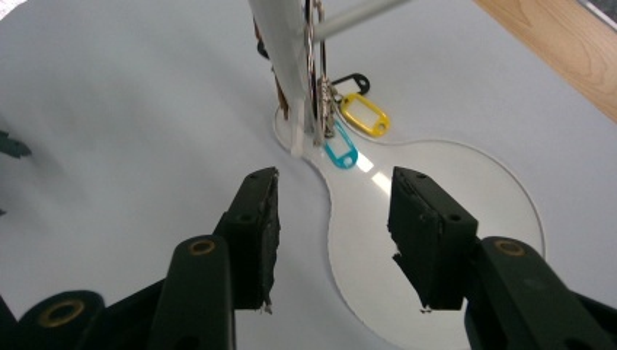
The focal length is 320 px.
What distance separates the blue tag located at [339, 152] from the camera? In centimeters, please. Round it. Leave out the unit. 27
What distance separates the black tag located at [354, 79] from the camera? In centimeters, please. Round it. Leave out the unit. 29
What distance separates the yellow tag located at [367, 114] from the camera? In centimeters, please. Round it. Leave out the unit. 28
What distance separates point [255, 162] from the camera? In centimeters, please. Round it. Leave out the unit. 28
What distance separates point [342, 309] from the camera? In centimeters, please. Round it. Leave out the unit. 26
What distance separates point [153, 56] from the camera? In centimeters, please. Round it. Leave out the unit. 31
